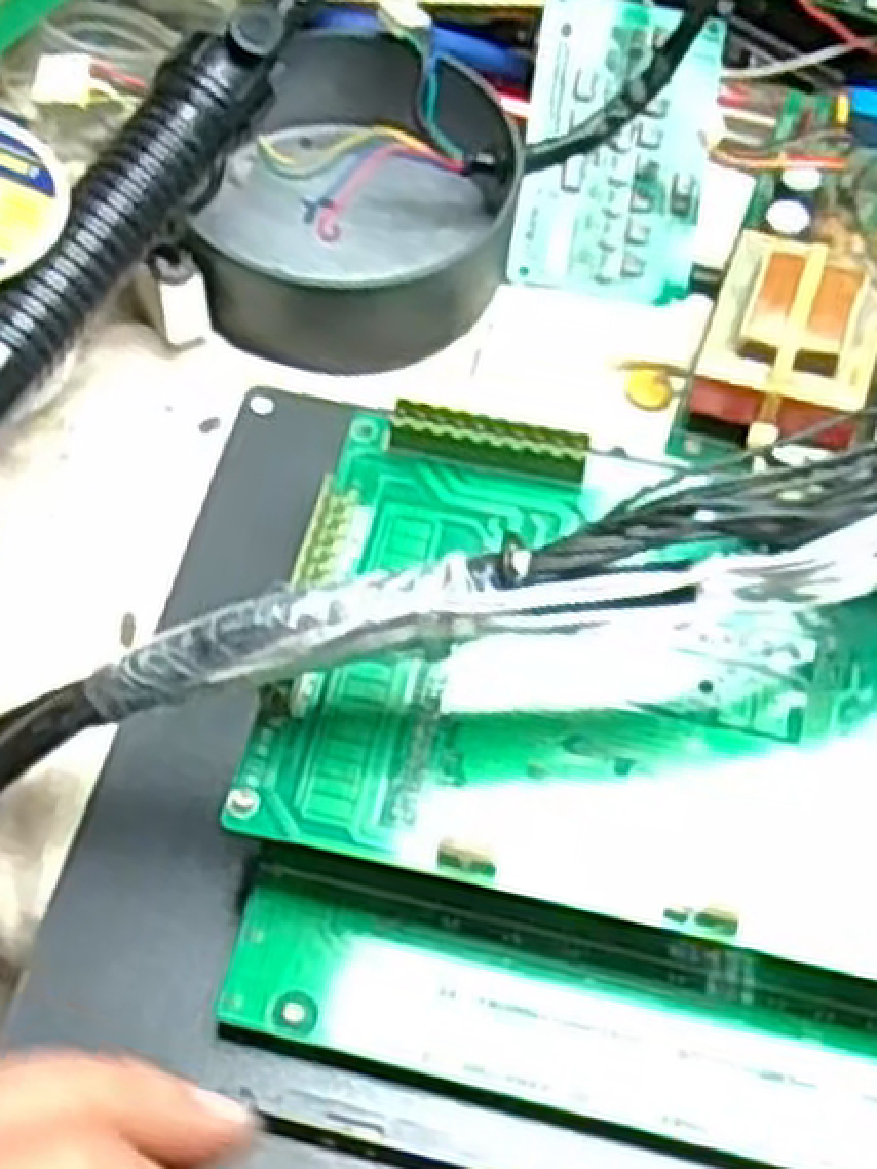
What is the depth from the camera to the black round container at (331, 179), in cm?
48.3
